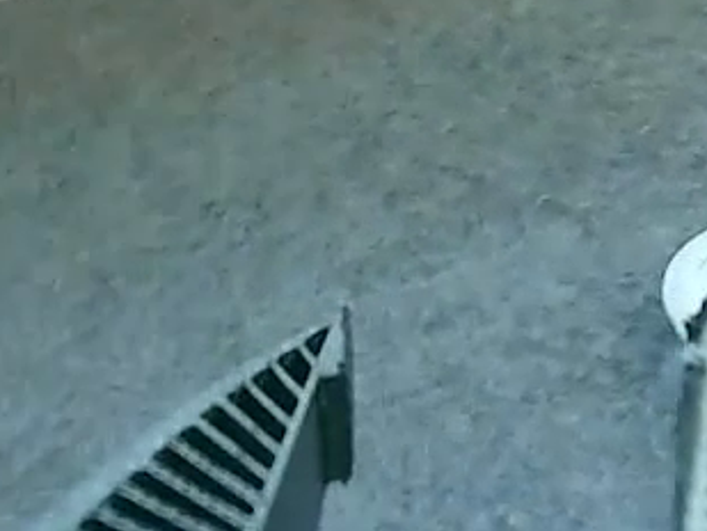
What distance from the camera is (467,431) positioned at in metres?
0.31

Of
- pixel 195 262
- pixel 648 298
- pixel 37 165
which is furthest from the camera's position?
pixel 37 165

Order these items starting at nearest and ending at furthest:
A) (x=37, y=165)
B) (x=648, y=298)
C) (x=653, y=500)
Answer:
(x=653, y=500) → (x=648, y=298) → (x=37, y=165)

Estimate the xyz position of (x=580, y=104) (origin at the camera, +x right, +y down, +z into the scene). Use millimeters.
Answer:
(88, -63, 396)

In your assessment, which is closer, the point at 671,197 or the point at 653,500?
the point at 653,500

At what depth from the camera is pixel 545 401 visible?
307 mm

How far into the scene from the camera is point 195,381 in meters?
0.35

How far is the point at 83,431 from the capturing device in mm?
345

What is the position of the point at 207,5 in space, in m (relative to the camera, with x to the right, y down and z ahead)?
(-0.074, -0.131, 0.516)

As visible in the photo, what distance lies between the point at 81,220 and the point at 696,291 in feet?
0.79

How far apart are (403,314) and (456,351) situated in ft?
0.08

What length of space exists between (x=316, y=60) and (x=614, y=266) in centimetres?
18.5

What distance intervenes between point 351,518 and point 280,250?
0.12 m

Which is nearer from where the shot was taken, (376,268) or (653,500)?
(653,500)

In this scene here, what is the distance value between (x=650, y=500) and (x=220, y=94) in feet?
0.88

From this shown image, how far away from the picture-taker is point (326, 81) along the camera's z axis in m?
0.45

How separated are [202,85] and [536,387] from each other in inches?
9.12

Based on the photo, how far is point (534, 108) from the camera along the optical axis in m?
0.40

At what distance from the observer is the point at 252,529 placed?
0.10 m

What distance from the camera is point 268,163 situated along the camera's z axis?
417mm

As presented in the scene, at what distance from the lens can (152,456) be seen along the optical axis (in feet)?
0.34

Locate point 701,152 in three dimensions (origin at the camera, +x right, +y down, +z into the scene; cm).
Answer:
(12.3, -4.0, 36.3)

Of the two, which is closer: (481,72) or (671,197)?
(671,197)
